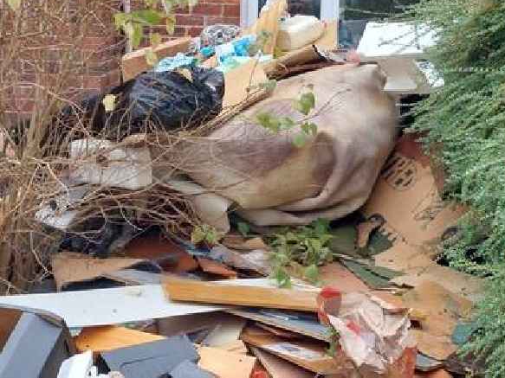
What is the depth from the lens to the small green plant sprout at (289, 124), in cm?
425.0
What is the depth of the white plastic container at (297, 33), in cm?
587.1
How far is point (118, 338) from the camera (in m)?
3.668
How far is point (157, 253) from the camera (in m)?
4.480
